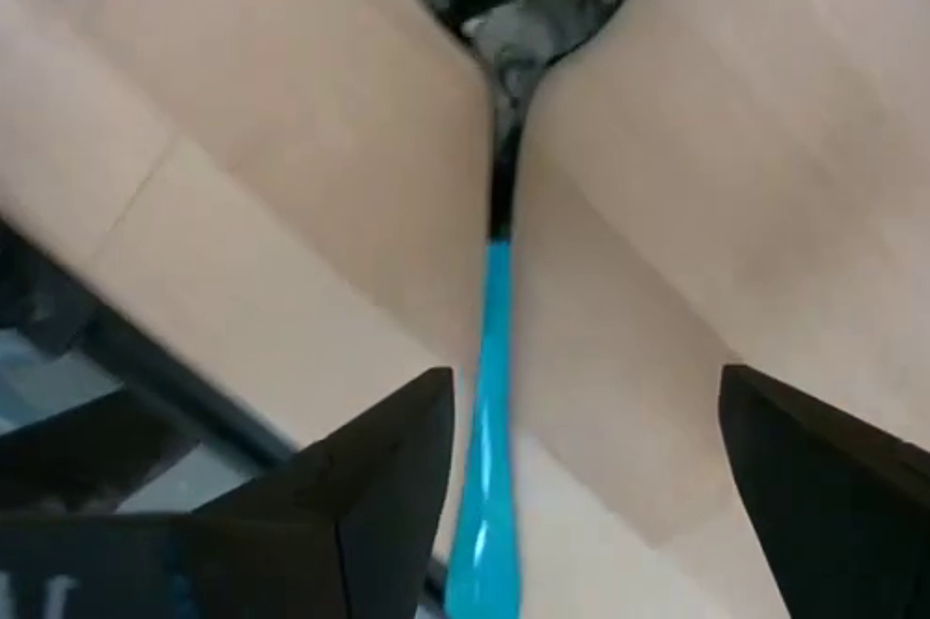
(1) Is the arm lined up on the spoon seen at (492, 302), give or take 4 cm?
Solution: Yes
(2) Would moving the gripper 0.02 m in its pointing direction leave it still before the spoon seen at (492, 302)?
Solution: No
